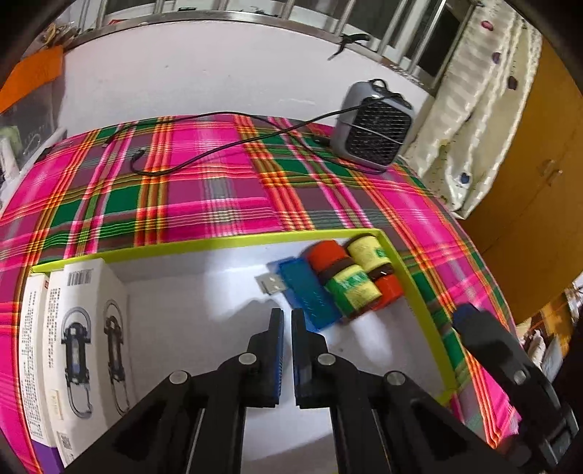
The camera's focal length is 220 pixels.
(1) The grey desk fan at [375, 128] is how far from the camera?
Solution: 0.269 metres
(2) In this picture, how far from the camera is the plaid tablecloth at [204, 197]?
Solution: 0.195 metres
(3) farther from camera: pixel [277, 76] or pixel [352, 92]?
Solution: Pixel [277, 76]
